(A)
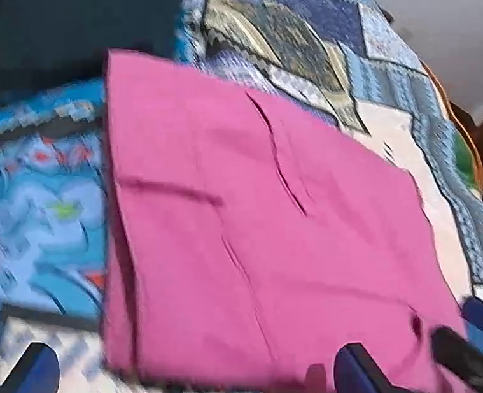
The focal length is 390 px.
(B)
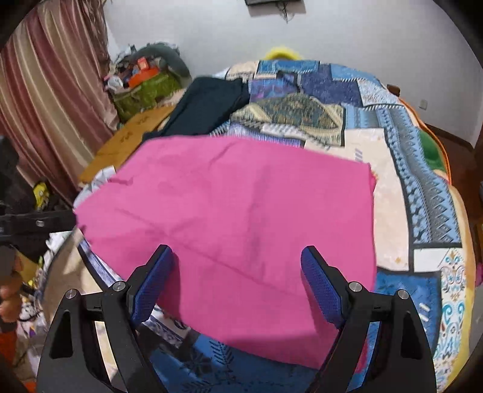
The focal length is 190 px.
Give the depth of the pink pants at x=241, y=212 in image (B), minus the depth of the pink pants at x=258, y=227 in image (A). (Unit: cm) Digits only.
-2.7

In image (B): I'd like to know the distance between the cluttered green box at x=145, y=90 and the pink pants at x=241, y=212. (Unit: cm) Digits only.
161.9

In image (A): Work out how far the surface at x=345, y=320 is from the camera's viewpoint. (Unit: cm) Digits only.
16.6

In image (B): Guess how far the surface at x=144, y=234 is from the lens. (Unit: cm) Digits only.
13.4

